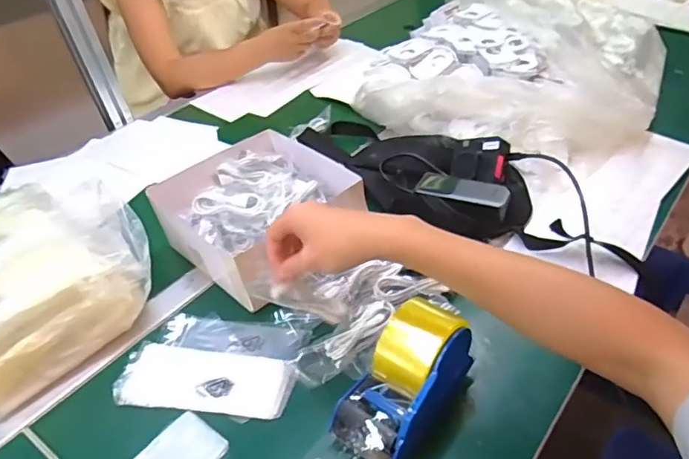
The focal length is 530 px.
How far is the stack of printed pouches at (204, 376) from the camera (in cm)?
57.0
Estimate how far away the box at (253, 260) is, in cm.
71.1
